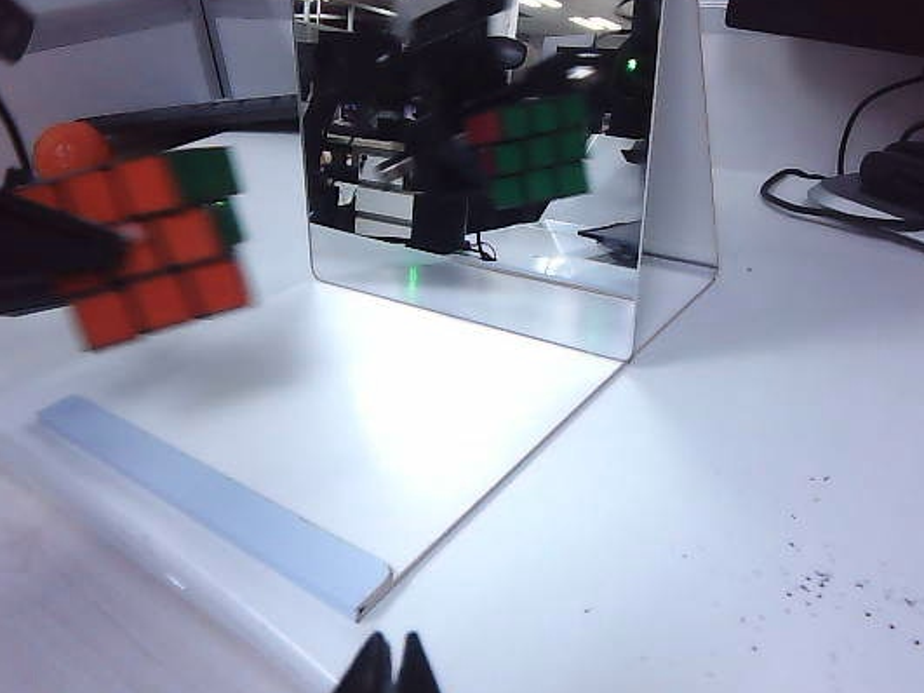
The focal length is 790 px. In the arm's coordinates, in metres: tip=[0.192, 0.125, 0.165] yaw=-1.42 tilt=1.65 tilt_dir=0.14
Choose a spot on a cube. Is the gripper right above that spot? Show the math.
Cube: at (145, 249)
Going straight down, the gripper lands: below the image
Error right in the image ≈ -0.109 m
Error up in the image ≈ 0.190 m
Image right, in the arm's axes = (cos(yaw), sin(yaw)) = (cos(-1.42), sin(-1.42)) = (0.150, -0.989)
Image up, in the arm's axes = (-sin(yaw), cos(yaw)) = (0.989, 0.150)
Move = error right · image right + error up · image up = -0.109 · (0.150, -0.989) + 0.190 · (0.989, 0.150) = (0.172, 0.136) m
Goal = tip + move = (0.192, 0.125) + (0.172, 0.136) = (0.364, 0.261) m
Length of the move = √(0.172² + 0.136²) = 0.219 m
Lined up (within 0.02 m)? 0.219 ≥ 0.02, so no
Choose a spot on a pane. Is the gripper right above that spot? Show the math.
Pane: at (495, 127)
Going straight down, the gripper lands: below the image
Error right in the image ≈ 0.015 m
Error up in the image ≈ 0.260 m
Image right, in the arm's axes = (cos(yaw), sin(yaw)) = (cos(-1.42), sin(-1.42)) = (0.150, -0.989)
Image up, in the arm's axes = (-sin(yaw), cos(yaw)) = (0.989, 0.150)
Move = error right · image right + error up · image up = 0.015 · (0.150, -0.989) + 0.260 · (0.989, 0.150) = (0.259, 0.024) m
Goal = tip + move = (0.192, 0.125) + (0.259, 0.024) = (0.451, 0.149) m
Length of the move = √(0.259² + 0.024²) = 0.260 m
Lined up (within 0.02 m)? 0.260 ≥ 0.02, so no
